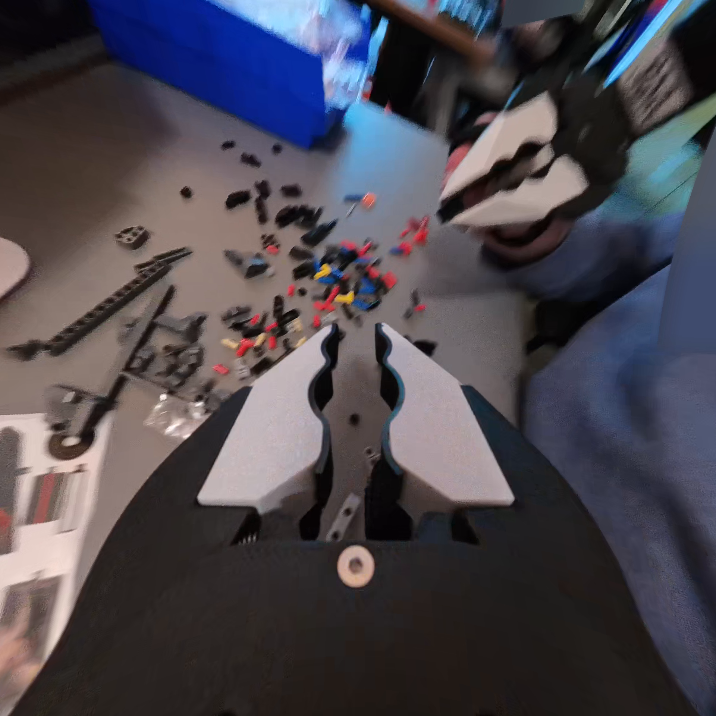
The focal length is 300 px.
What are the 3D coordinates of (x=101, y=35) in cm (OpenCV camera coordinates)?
(-33.2, -41.7, 38.9)

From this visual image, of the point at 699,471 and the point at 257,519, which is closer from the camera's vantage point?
the point at 257,519

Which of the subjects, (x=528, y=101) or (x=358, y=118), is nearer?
(x=528, y=101)

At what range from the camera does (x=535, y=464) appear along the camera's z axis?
70mm

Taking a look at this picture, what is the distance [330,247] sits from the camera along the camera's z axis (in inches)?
12.65

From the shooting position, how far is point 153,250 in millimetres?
263

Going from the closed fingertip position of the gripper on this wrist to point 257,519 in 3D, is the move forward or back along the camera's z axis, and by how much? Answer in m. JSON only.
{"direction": "back", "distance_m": 0.090}

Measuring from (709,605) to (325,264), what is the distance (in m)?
0.346

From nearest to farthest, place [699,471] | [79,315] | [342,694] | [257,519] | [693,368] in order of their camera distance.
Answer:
1. [342,694]
2. [257,519]
3. [699,471]
4. [693,368]
5. [79,315]

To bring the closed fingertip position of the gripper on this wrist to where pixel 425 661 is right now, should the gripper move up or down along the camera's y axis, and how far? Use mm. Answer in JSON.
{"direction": "down", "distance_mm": 56}

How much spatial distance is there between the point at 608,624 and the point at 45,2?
0.639 m

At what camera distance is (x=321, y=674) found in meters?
0.039

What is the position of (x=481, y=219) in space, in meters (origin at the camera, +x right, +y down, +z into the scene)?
(0.071, -0.079, 0.172)

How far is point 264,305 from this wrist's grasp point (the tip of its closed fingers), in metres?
0.147

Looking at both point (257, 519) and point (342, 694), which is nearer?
point (342, 694)

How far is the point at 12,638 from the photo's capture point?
0.463ft

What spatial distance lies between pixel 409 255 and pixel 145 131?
0.323 meters

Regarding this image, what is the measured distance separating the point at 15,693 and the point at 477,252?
0.510m

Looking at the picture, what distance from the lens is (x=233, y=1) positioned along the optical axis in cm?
31.6

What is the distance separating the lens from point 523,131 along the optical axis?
17.6cm

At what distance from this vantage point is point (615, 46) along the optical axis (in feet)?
4.513

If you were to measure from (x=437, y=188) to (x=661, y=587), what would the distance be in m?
0.488

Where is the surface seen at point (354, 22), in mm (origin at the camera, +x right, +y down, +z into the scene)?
(-4, -457, 410)

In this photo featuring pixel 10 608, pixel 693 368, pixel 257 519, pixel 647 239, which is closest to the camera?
pixel 257 519

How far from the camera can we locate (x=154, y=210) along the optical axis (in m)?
0.284

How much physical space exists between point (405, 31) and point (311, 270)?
1.531 meters

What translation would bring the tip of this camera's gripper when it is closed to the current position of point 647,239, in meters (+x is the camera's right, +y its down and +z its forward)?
(0.302, -0.107, 0.161)
